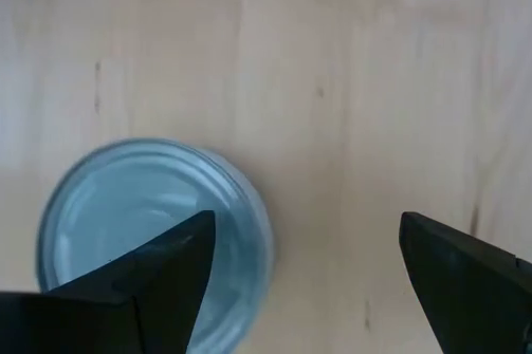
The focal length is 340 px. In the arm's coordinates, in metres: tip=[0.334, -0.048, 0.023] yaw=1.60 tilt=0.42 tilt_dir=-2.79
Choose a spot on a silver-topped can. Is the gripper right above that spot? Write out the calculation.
Silver-topped can: at (113, 212)
Going straight down, the gripper lands at: (301, 218)
Offset right in the picture ≈ -0.059 m
Offset up in the picture ≈ 0.005 m
Picture right, in the arm's axes = (cos(yaw), sin(yaw)) = (cos(1.60), sin(1.60)) = (-0.029, 1.000)
Picture up, in the arm's axes = (-sin(yaw), cos(yaw)) = (-1.000, -0.029)
Move = offset right * picture right + offset up * picture up = -0.059 * (-0.029, 1.000) + 0.005 * (-1.000, -0.029) = (-0.003, -0.059) m
Target = tip + move = (0.334, -0.048) + (-0.003, -0.059) = (0.331, -0.107) m
Distance to move = sqrt((-0.003)^2 + (-0.059)^2) = 0.059 m
Lined up (within 0.02 m)? 0.059 >= 0.02, so no
